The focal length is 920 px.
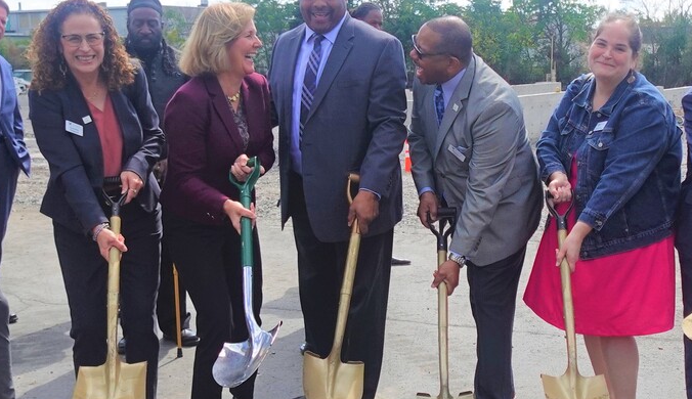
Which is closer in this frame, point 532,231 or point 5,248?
point 532,231

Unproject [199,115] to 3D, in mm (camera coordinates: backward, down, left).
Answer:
(-3780, -337, 585)

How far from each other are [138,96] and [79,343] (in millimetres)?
1032

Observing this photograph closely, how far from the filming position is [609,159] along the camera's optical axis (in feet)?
11.5

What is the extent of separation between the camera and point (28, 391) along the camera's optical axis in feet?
16.0

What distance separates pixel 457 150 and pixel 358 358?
1.05m

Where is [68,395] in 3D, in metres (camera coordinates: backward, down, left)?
(-4.77, 0.99, 1.40)

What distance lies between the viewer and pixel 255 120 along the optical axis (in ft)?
13.0

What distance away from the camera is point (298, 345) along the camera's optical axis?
5.42 meters

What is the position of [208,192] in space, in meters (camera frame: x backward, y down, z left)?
(-3.71, -0.03, 0.54)

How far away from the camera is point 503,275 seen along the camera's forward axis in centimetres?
382

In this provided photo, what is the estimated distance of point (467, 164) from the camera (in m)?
3.76

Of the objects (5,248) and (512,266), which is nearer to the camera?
(512,266)

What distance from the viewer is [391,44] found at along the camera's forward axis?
4.00 m

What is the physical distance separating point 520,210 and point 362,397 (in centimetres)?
113

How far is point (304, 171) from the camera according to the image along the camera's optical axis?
396 cm

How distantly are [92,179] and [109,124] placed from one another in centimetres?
24

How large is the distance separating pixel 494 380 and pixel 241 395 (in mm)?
1203

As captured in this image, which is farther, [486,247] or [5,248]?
[5,248]

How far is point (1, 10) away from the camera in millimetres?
5891

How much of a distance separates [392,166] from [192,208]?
2.76 ft
